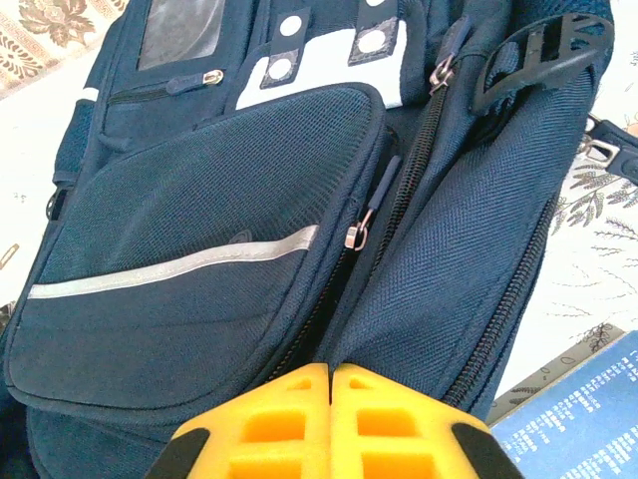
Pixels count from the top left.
nearer the camera? the point at column 213, row 170 or the point at column 203, row 300
the point at column 203, row 300
between the point at column 75, row 223 and the point at column 120, row 456 which is further from camera
the point at column 75, row 223
is the bag at column 199, row 259 behind the point at column 553, row 250 depth-wise
no
Which is further off, the point at column 134, row 268 or the point at column 516, row 25?
the point at column 134, row 268
